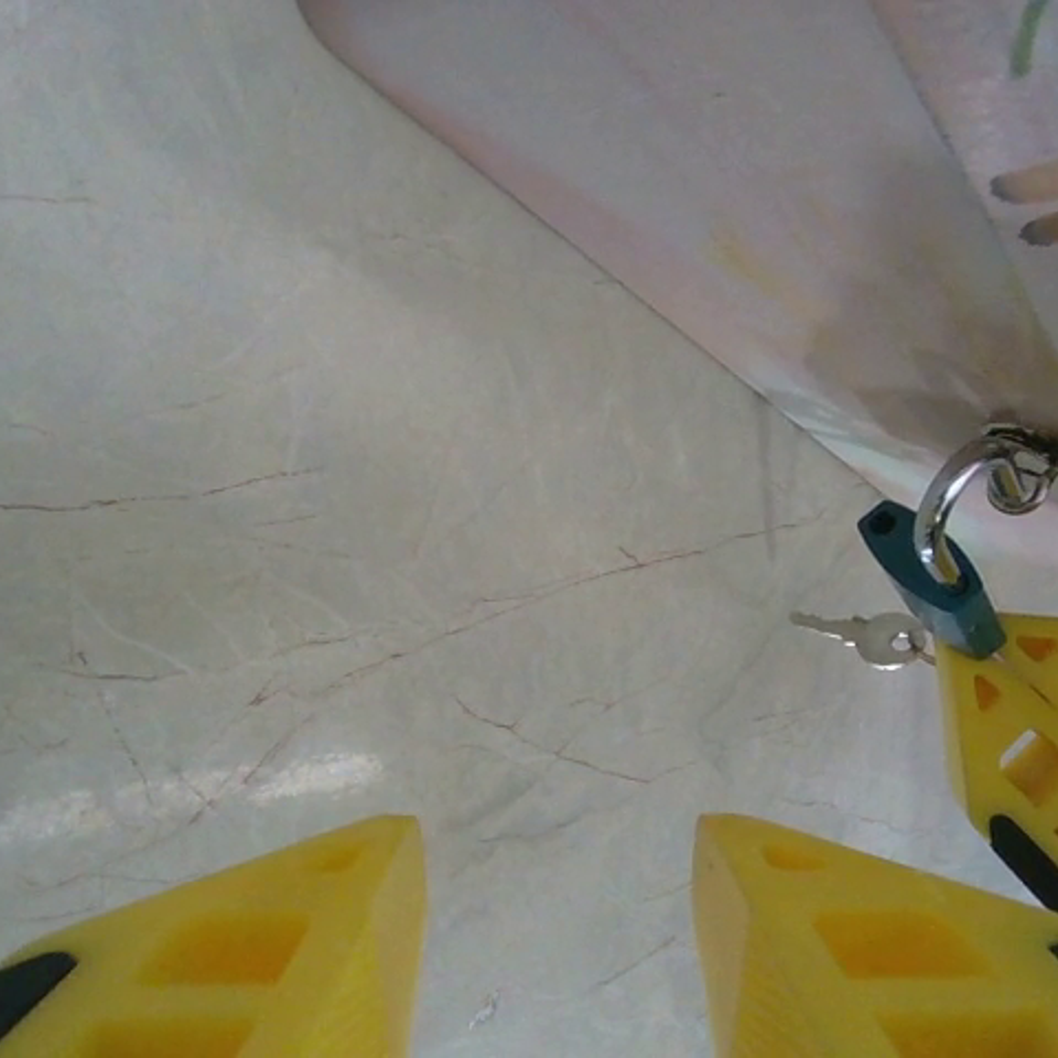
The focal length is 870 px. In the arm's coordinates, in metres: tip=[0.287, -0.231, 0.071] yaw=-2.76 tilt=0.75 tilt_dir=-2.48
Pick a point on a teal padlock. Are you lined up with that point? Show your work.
Teal padlock: at (933, 583)
Going straight down, the gripper lands at: (324, 696)
Gap right in the image ≈ 0.084 m
Gap up in the image ≈ 0.011 m
Image right, in the arm's axes = (cos(yaw), sin(yaw)) = (cos(-2.76), sin(-2.76)) = (-0.928, -0.372)
Image up, in the arm's axes = (-sin(yaw), cos(yaw)) = (0.372, -0.928)
Move = gap right × image right + gap up × image up = 0.084 × (-0.928, -0.372) + 0.011 × (0.372, -0.928) = (-0.074, -0.041) m
New position = tip + move = (0.287, -0.231) + (-0.074, -0.041) = (0.213, -0.272) m
Length of the move = √((-0.074)² + (-0.041)²) = 0.085 m
Lined up (within 0.02 m)? 0.085 ≥ 0.02, so no
